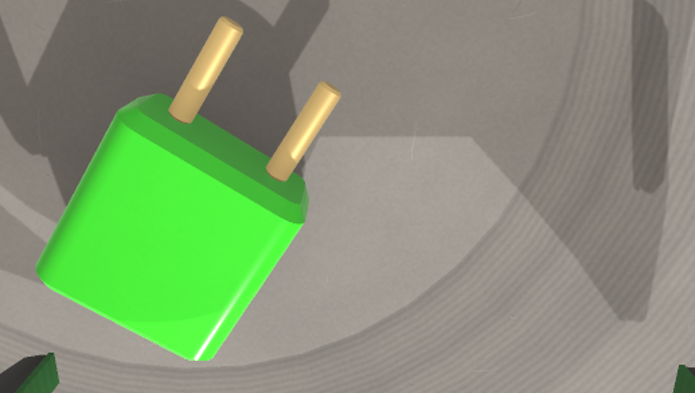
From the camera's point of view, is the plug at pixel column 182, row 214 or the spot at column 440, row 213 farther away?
The farther one is the spot at column 440, row 213.
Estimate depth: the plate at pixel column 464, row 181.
That's 121 mm.
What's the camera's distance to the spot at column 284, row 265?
I'd estimate 128 mm.
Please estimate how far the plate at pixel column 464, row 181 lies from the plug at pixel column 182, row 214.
roughly 53 mm
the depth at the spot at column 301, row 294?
The camera is 130 mm from the spot at column 301, row 294.
